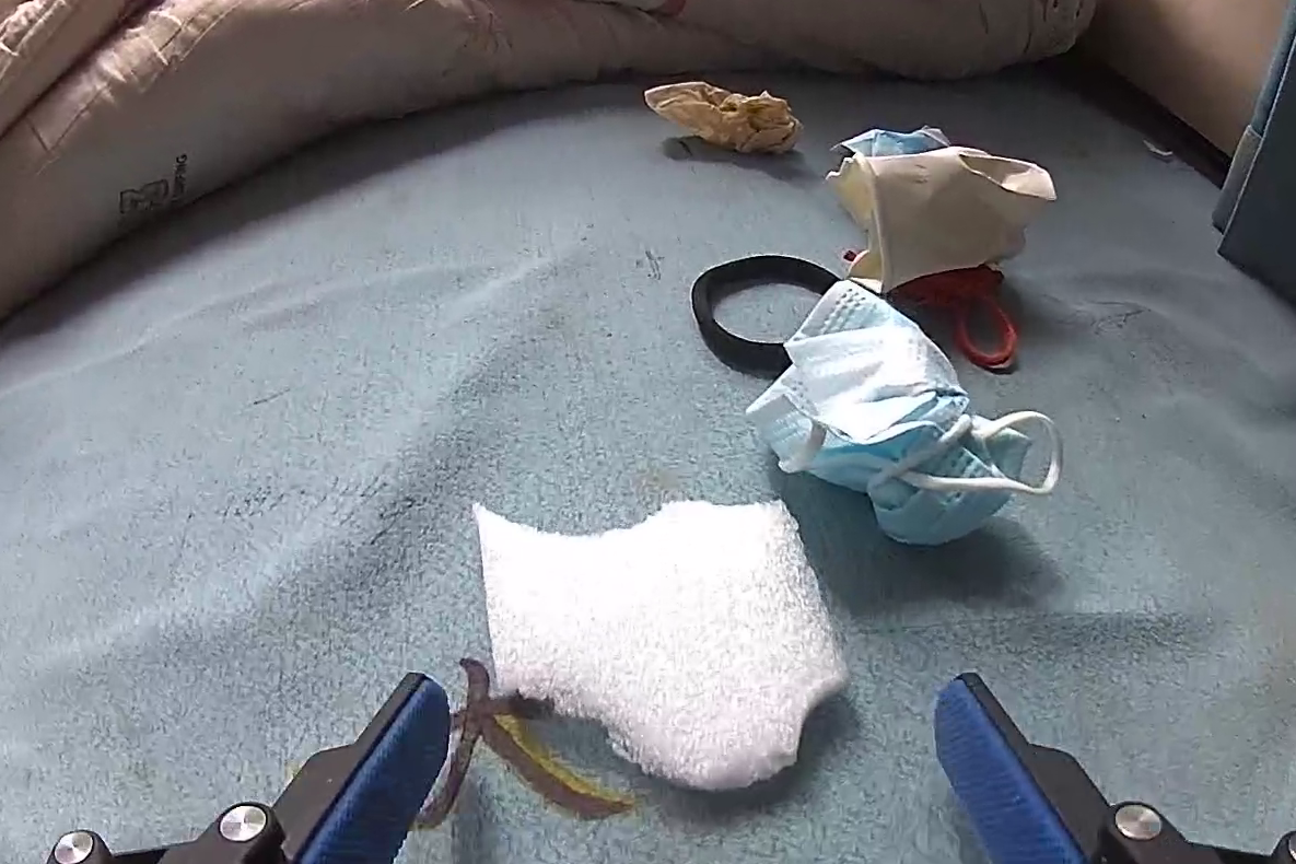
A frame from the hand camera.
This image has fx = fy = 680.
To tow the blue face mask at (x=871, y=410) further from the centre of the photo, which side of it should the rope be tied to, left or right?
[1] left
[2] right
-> 2
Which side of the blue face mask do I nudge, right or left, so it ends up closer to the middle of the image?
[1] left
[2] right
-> 2
